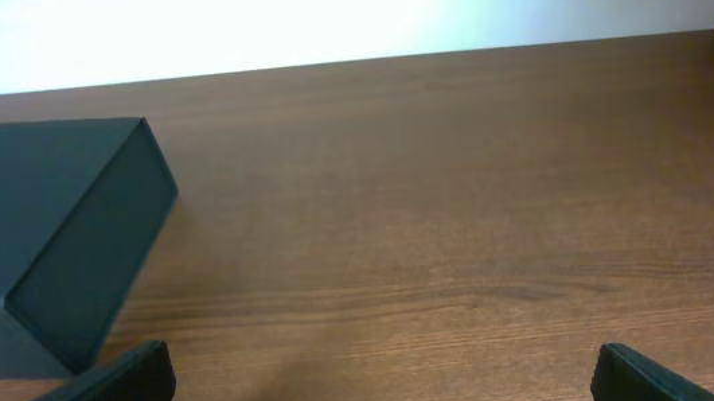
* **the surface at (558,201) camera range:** 368mm
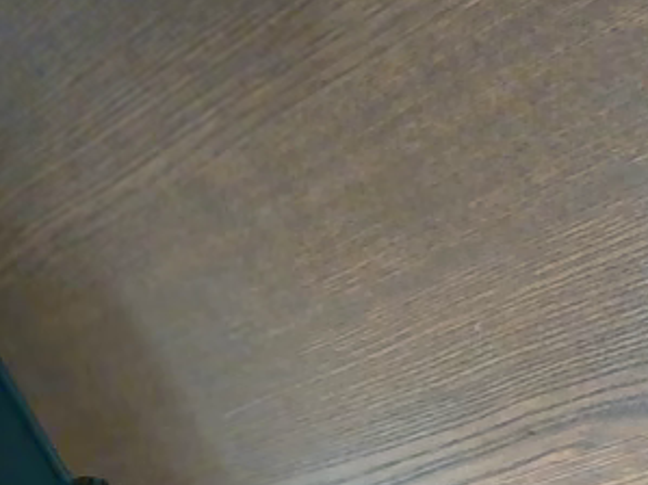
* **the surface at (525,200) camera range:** 250mm
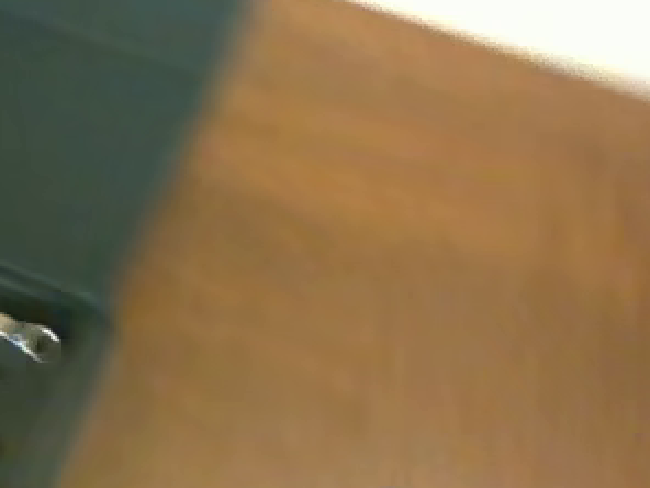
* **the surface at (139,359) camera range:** 404mm
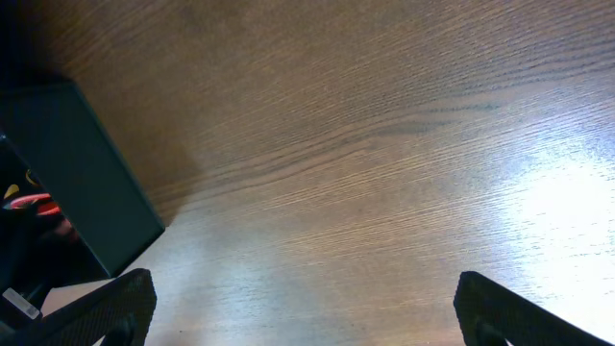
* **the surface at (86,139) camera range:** 301mm
